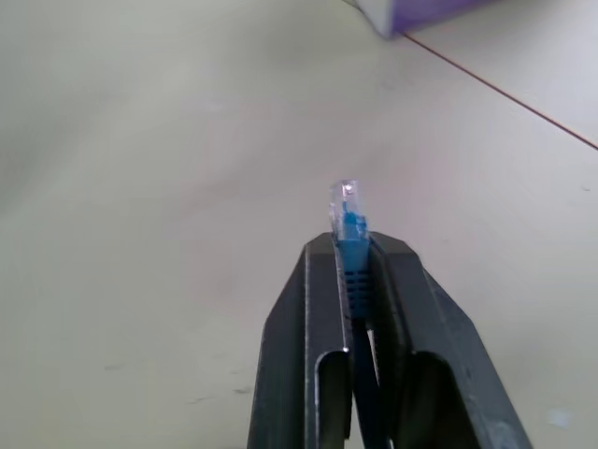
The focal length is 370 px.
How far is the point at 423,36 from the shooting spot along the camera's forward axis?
0.203m

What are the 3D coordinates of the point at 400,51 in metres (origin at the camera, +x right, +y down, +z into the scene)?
(0.058, -0.094, 0.200)

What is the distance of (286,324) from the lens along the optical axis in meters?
0.065

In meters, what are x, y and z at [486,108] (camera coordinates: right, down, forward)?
(0.095, -0.057, 0.180)

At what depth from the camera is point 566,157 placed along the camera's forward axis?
0.165 metres

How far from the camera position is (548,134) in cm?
17.1

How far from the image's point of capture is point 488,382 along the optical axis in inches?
2.26

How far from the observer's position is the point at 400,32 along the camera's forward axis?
20.5 cm

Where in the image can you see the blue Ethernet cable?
(351, 238)

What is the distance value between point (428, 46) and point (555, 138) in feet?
0.267

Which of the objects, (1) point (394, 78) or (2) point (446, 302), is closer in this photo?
(2) point (446, 302)

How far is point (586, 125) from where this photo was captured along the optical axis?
0.561ft

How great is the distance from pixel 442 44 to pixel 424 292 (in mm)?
183

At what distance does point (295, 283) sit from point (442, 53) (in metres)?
0.182

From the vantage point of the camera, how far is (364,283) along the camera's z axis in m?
0.081

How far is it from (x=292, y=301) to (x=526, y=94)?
180 mm

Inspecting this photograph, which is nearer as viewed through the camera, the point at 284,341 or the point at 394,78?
the point at 284,341

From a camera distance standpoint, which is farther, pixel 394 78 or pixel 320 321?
pixel 394 78
